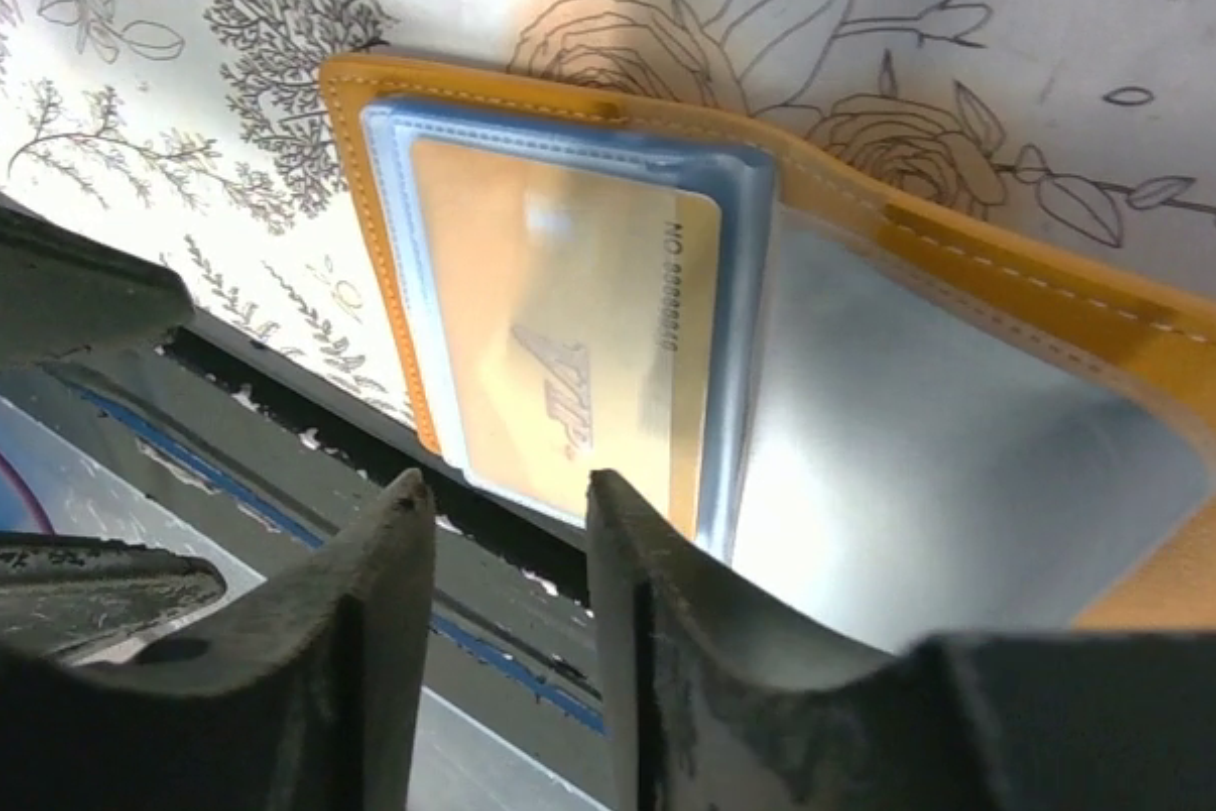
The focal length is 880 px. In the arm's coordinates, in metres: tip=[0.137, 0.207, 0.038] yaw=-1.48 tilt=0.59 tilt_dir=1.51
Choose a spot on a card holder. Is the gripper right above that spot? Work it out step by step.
Card holder: pixel (1049, 446)
Where the gripper would land: (585, 397)
Gap right in the picture ≈ 0.072 m
Gap up in the picture ≈ 0.026 m (as if seen from straight overhead; perspective puts the point's pixel below the landing spot)
Picture right, in the arm's axes = (cos(yaw), sin(yaw)) = (cos(-1.48), sin(-1.48)) = (0.091, -0.996)
Picture up, in the arm's axes = (-sin(yaw), cos(yaw)) = (0.996, 0.091)
Move = gap right × picture right + gap up × picture up = 0.072 × (0.091, -0.996) + 0.026 × (0.996, 0.091) = (0.032, -0.069) m
Target = tip + move = (0.137, 0.207) + (0.032, -0.069) = (0.169, 0.138) m
Distance to move = √(0.032² + (-0.069)²) = 0.076 m
Lined up (within 0.02 m)? 0.076 ≥ 0.02, so no
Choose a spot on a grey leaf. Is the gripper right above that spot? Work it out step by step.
Grey leaf: pixel (1156, 190)
Where the gripper would land: (585, 397)
Gap right in the picture ≈ 0.067 m
Gap up in the picture ≈ 0.063 m
Picture right, in the arm's axes = (cos(yaw), sin(yaw)) = (cos(-1.48), sin(-1.48)) = (0.091, -0.996)
Picture up, in the arm's axes = (-sin(yaw), cos(yaw)) = (0.996, 0.091)
Move = gap right × picture right + gap up × picture up = 0.067 × (0.091, -0.996) + 0.063 × (0.996, 0.091) = (0.069, -0.061) m
Target = tip + move = (0.137, 0.207) + (0.069, -0.061) = (0.206, 0.146) m
Distance to move = √(0.069² + (-0.061)²) = 0.092 m
Lined up (within 0.02 m)? 0.092 ≥ 0.02, so no
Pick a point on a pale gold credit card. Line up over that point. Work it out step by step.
Pale gold credit card: pixel (573, 251)
Where the gripper would land: (585, 397)
Gap right in the picture ≈ -0.004 m
Gap up in the picture ≈ 0.033 m
Picture right, in the arm's axes = (cos(yaw), sin(yaw)) = (cos(-1.48), sin(-1.48)) = (0.091, -0.996)
Picture up, in the arm's axes = (-sin(yaw), cos(yaw)) = (0.996, 0.091)
Move = gap right × picture right + gap up × picture up = -0.004 × (0.091, -0.996) + 0.033 × (0.996, 0.091) = (0.033, 0.007) m
Target = tip + move = (0.137, 0.207) + (0.033, 0.007) = (0.170, 0.214) m
Distance to move = √(0.033² + 0.007²) = 0.034 m
Lined up to begin with (within 0.02 m)? 0.034 ≥ 0.02, so no
